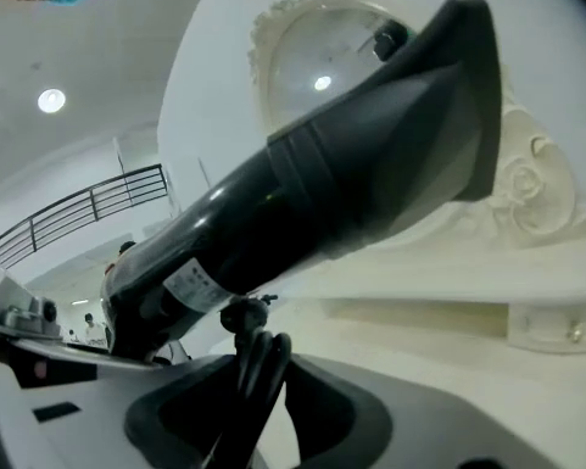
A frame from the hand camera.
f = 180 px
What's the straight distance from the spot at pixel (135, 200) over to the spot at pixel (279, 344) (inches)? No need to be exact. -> Around 164 inches.
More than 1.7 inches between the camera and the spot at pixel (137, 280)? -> Yes
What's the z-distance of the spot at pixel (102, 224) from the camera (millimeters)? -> Approximately 2312 millimeters.
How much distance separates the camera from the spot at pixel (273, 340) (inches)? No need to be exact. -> Approximately 4 inches.
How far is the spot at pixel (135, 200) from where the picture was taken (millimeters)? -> About 2833 millimeters from the camera.
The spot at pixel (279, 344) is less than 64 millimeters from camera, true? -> No
